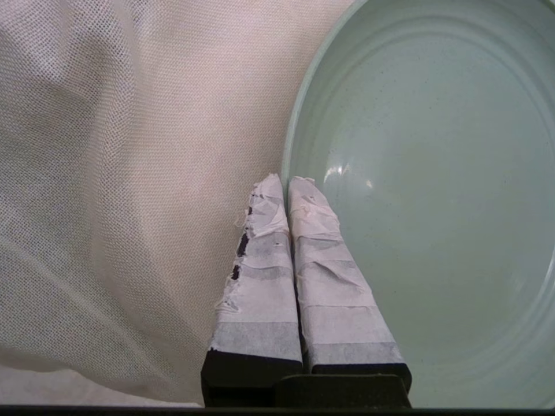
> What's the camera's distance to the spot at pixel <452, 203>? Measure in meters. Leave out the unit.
0.173
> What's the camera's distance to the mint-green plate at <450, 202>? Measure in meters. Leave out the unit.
0.173
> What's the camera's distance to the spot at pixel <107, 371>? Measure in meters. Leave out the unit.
0.135
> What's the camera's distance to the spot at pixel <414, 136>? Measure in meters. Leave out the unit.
0.164
